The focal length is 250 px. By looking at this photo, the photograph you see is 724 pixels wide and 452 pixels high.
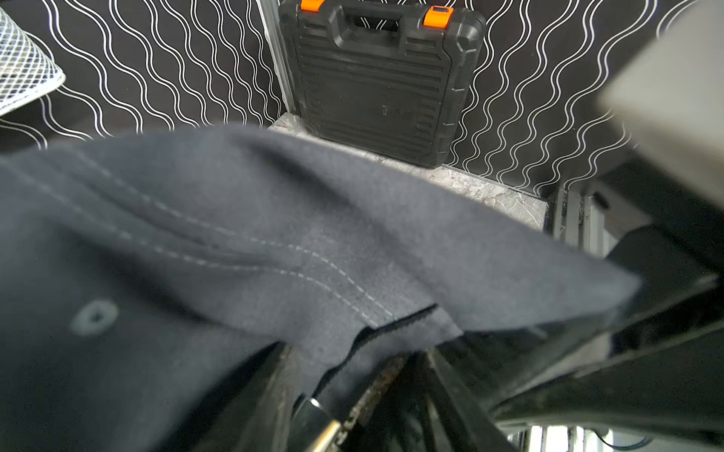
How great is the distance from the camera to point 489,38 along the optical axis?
0.422 meters

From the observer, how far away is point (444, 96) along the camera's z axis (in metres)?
0.449

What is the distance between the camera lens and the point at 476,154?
597mm

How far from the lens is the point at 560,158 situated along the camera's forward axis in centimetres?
50.5

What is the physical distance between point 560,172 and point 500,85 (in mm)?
223

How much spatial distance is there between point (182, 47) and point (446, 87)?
1.649 ft

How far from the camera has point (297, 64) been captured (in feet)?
1.733

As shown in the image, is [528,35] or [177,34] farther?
[177,34]

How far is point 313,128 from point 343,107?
0.400 ft

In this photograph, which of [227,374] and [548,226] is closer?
[227,374]

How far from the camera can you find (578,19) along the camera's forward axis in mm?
356

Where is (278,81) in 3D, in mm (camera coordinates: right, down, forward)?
(-223, -354, 722)

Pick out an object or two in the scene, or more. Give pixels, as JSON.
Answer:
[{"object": "metal buckle", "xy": [315, 415]}]

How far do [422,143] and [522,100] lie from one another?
0.189 m

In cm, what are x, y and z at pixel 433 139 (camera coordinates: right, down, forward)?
(15.7, -14.5, 52.2)

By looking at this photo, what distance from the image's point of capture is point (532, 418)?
0.089 metres

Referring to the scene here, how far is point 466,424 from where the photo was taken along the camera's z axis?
0.059 metres

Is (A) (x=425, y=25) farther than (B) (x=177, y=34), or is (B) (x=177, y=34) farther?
(B) (x=177, y=34)
